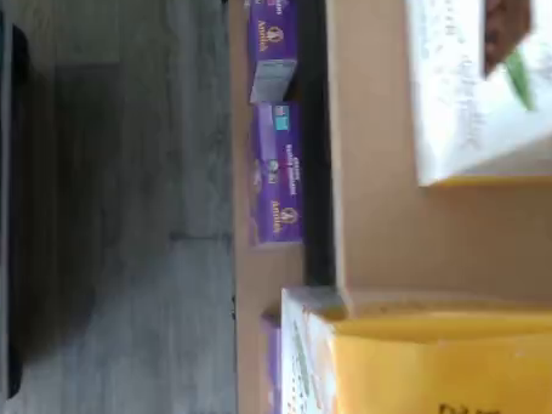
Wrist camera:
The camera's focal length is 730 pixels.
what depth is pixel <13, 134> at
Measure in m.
0.820 m.
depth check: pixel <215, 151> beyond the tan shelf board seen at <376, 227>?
Yes.
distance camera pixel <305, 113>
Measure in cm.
31.8 cm.
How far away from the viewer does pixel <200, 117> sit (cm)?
99.9 cm.
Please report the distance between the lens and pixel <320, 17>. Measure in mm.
288 mm.
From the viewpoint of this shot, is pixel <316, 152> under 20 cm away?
No.
